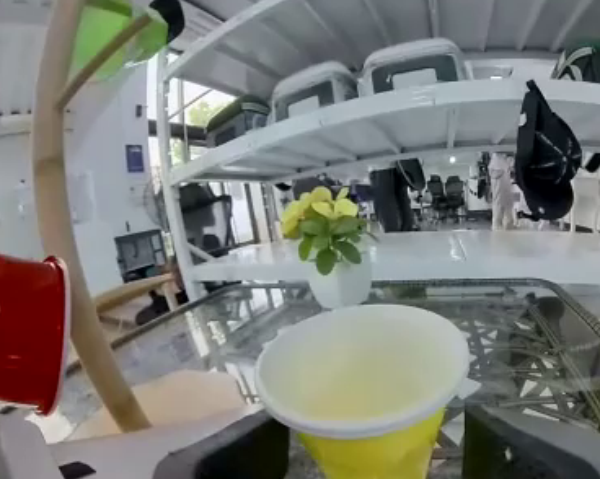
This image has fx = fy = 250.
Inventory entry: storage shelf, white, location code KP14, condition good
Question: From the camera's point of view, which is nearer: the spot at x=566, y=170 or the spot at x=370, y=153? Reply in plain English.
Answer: Closer: the spot at x=566, y=170

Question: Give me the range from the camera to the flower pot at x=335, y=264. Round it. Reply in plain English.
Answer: Roughly 11 inches.

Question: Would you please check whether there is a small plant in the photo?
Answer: Yes, there is a small plant with green leaves in a white pot.

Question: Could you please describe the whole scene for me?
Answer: A yellow cup with a white rim is in the foreground between dark gripper fingers, with a red cup at the left edge and a small potted plant on a glass-topped surface beyond. Behind them is a white shelving unit holding several box-like containers, with a dark cap hanging from it. Further back is a bright indoor space with chairs and a few people.

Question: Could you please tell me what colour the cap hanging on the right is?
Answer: Black

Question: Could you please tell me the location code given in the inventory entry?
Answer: KP14

